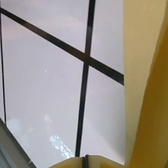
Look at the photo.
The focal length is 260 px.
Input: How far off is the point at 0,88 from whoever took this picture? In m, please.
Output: 0.214 m
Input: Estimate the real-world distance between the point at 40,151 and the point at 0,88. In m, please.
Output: 0.070 m
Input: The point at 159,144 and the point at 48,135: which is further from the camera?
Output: the point at 48,135
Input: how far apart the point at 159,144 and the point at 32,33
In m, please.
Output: 0.095 m
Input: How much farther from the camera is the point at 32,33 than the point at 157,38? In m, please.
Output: 0.075 m
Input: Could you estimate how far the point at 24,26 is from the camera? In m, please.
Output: 0.151 m
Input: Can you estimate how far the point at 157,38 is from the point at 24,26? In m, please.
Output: 0.100 m
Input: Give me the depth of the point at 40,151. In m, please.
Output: 0.173 m
